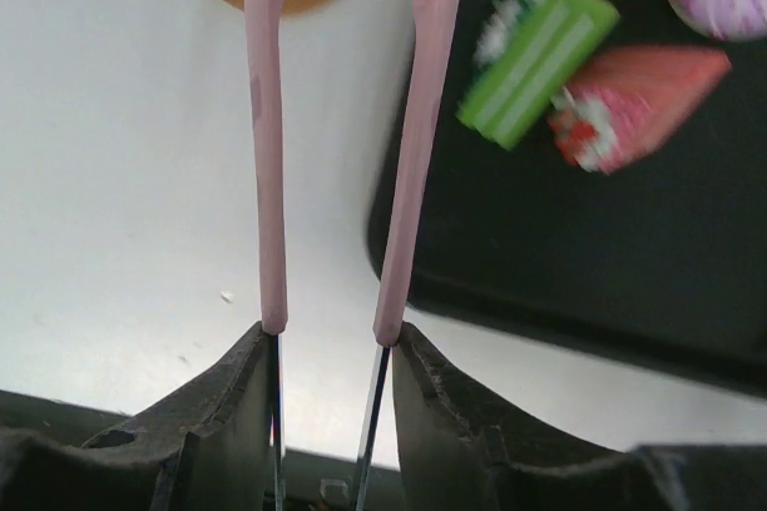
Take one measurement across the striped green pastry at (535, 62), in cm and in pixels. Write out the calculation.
True span ≈ 4.1 cm
Edges: (483, 34), (566, 79)
Span in the image = √((566 - 483)² + (79 - 34)²) = 94 px
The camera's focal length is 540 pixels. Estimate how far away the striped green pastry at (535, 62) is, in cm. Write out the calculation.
Depth = focal length · true span / span in the image = 540 · 4.1 / 94 = 23.6 cm
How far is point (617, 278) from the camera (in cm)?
26.9
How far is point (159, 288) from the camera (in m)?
0.268
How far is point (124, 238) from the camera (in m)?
0.265
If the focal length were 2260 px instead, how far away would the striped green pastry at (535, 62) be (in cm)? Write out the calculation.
Depth = focal length · true span / span in the image = 2260 · 4.1 / 94 = 98.6 cm
